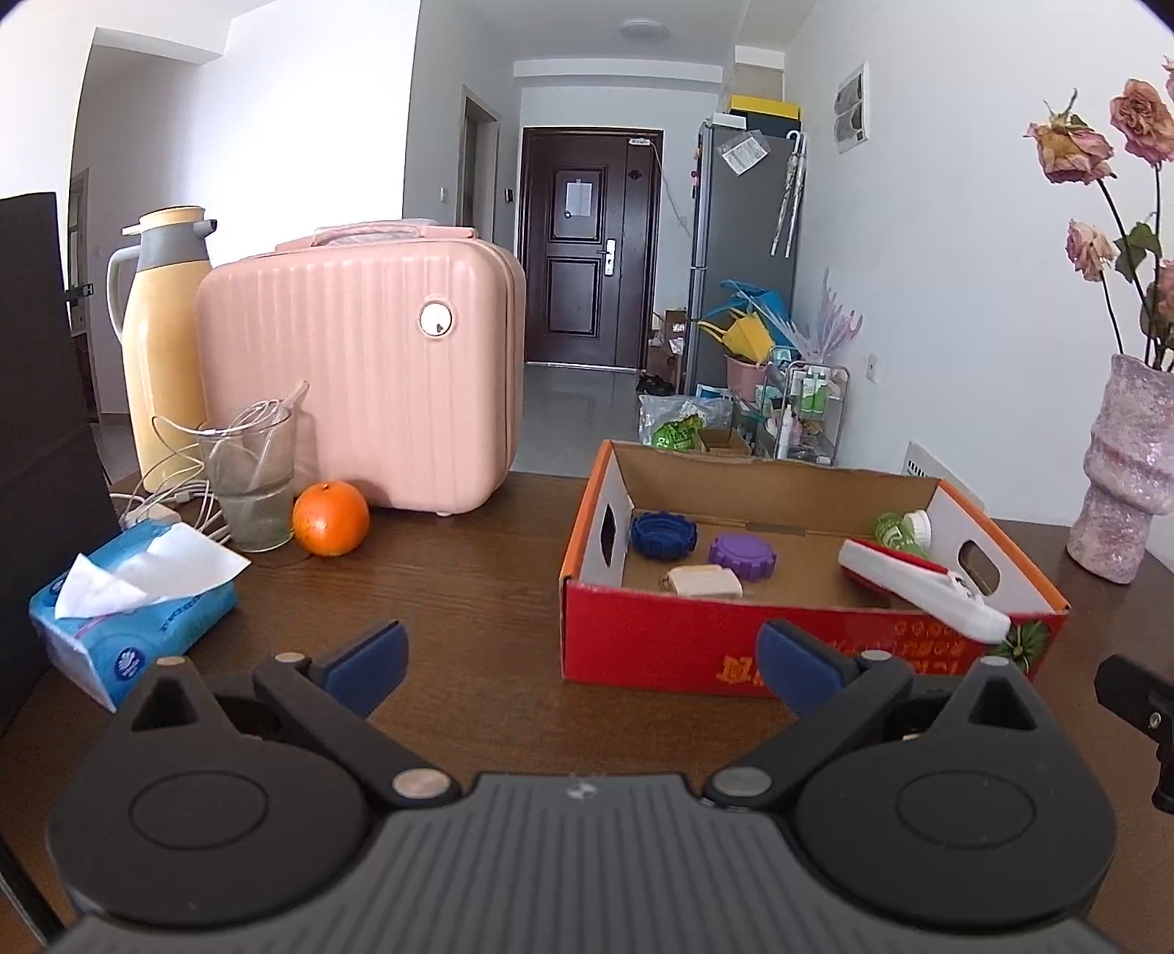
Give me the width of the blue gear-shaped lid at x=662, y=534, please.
roughly 2.1 in
